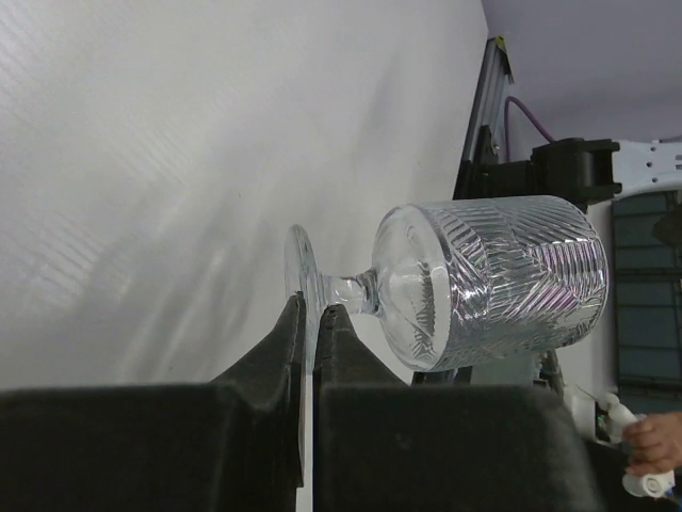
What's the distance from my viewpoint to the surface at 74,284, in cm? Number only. 14.2
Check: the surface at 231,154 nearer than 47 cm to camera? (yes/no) Yes
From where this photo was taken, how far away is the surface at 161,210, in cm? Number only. 17.1
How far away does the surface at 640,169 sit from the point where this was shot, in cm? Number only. 45.7
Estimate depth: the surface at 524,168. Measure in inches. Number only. 20.5
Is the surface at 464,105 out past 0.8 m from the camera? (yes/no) No
